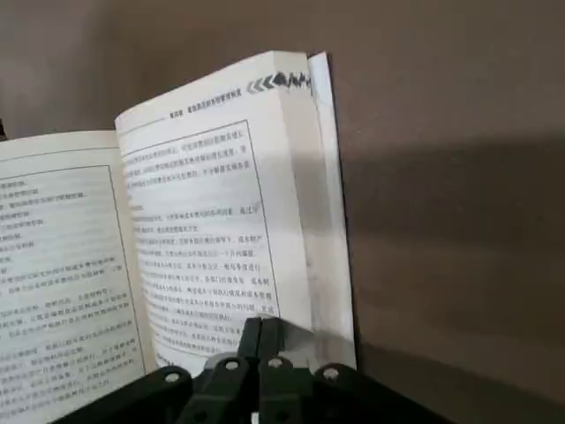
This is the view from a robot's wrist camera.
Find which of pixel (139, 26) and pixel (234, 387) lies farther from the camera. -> pixel (139, 26)
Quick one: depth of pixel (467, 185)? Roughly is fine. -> 100 mm
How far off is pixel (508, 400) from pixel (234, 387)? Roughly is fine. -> 82 mm
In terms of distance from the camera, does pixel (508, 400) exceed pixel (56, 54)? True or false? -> false
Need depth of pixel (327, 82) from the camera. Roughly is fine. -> 126 mm
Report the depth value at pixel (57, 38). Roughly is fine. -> 336 mm
